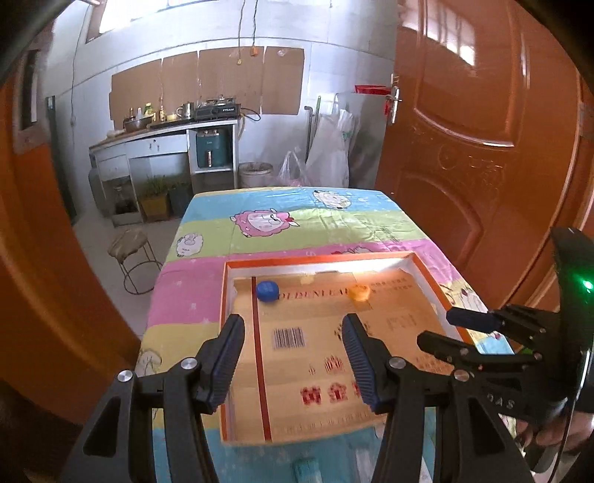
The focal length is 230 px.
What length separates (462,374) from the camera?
61mm

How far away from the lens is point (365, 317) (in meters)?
0.273

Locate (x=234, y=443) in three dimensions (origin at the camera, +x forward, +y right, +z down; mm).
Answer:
(134, -48, 148)

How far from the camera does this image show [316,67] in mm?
1448

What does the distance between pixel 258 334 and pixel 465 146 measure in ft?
2.506

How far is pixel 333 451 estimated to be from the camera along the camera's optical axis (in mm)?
155

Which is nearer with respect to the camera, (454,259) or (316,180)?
(454,259)

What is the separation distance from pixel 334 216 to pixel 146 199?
1.647m

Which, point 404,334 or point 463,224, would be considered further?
point 463,224

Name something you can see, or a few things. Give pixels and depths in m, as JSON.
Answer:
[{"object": "blue bottle cap", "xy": [266, 291], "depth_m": 0.288}, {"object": "striped cartoon-sheep cloth", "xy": [334, 223], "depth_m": 0.457}, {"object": "kitchen counter", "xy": [163, 138], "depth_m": 1.194}, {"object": "orange cap", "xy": [359, 292], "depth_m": 0.295}, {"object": "shallow orange-rimmed box", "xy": [238, 265], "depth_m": 0.306}, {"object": "stool", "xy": [128, 243], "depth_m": 0.957}]

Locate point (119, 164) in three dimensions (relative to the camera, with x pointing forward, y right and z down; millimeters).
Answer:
(1222, -1316, -718)

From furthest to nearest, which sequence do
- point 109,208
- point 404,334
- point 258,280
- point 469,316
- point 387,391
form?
point 109,208 → point 258,280 → point 404,334 → point 469,316 → point 387,391

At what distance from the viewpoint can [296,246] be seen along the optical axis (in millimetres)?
392

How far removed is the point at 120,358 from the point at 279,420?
180mm

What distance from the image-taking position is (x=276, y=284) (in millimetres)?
302

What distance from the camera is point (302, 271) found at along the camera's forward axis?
0.329m

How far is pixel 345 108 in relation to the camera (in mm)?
1559

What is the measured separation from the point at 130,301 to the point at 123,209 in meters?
1.004
